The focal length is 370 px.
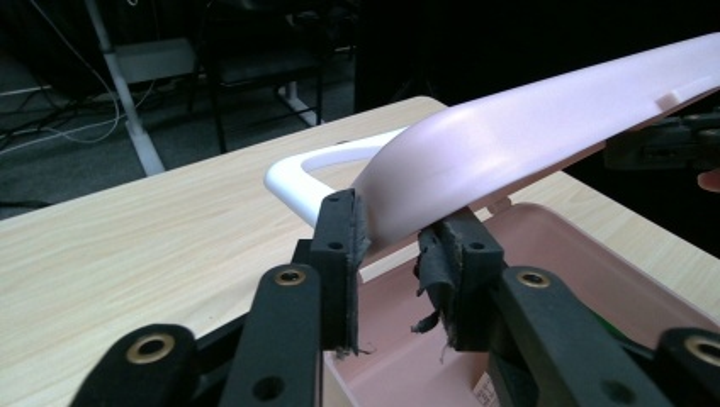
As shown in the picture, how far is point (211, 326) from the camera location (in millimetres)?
335

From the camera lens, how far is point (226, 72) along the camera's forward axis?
48.04 inches

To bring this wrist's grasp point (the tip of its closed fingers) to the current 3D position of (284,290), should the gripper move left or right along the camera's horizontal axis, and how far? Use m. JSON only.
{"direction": "left", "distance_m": 0.023}

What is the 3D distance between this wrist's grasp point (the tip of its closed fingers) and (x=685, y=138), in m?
0.209

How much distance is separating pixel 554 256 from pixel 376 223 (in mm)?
260

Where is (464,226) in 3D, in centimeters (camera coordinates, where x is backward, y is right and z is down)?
(-8.4, 2.4, 0.5)

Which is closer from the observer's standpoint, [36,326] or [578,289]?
[578,289]

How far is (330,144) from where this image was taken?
1.882 feet

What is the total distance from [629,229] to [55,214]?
0.698 metres

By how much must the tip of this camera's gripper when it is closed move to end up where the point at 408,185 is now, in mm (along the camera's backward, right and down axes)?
(23, 2, -12)

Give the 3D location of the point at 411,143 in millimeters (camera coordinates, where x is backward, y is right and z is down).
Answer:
(-90, 13, -15)

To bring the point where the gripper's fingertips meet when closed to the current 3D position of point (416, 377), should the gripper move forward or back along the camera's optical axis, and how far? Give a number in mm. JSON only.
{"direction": "forward", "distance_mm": 198}

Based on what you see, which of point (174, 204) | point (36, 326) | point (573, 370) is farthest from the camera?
point (174, 204)

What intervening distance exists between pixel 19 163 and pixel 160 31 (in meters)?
0.784

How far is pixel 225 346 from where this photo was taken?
0.066m

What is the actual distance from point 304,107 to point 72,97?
1.048 meters

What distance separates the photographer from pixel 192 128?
5.504ft

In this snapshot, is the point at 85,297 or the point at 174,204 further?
the point at 174,204

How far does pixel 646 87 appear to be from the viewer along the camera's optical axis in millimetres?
115

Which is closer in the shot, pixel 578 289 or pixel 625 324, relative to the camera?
pixel 625 324

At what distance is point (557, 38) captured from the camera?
85.6 centimetres

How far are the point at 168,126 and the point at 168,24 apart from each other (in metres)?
0.451

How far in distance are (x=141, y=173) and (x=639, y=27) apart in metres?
1.575

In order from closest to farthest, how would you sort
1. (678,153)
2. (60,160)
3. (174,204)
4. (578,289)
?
(678,153) < (578,289) < (174,204) < (60,160)

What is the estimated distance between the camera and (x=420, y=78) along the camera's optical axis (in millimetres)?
1229

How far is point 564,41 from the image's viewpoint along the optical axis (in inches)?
33.31

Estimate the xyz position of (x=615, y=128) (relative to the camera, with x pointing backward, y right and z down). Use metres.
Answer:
(-0.099, 0.069, -0.020)
